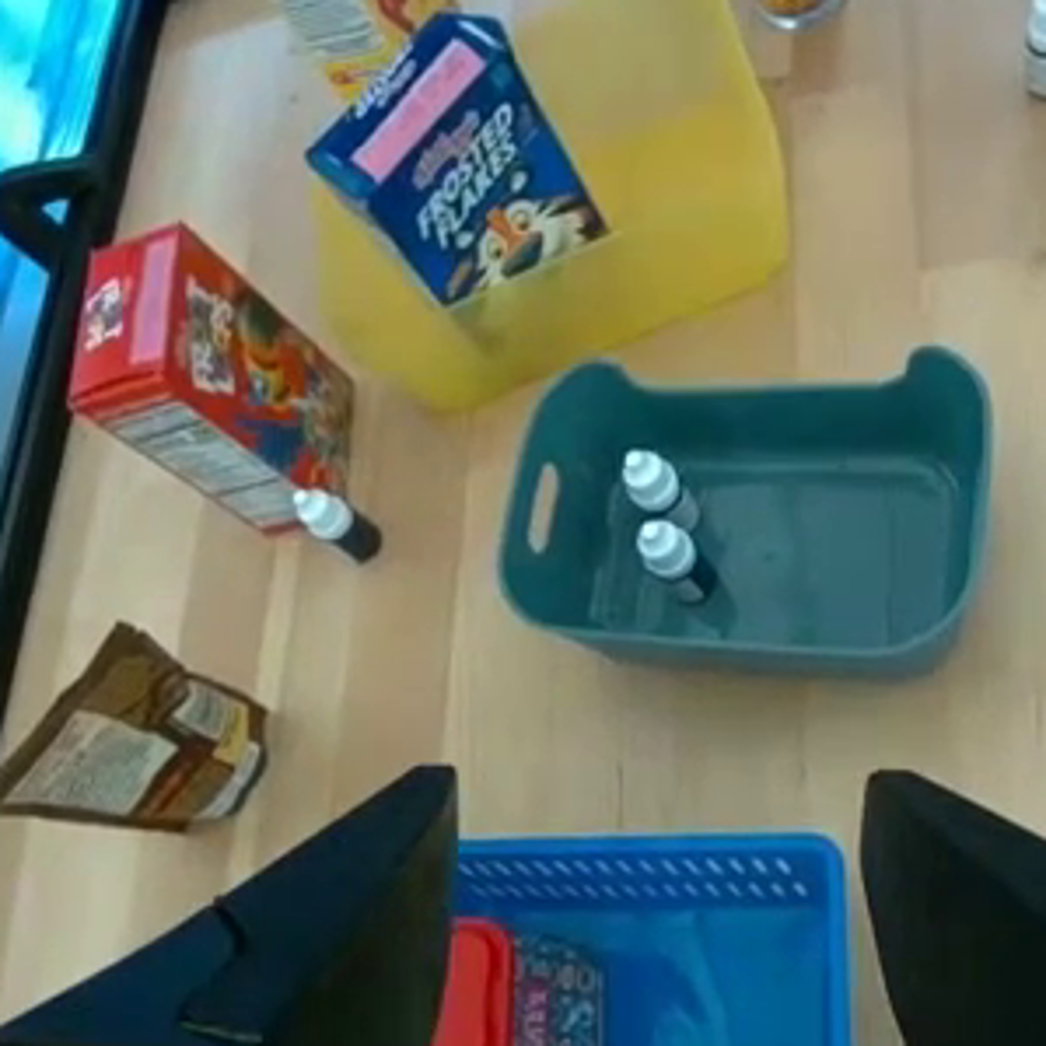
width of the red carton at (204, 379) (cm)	7.8
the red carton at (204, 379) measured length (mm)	115
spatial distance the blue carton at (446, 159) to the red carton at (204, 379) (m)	0.120
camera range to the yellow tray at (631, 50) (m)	0.479
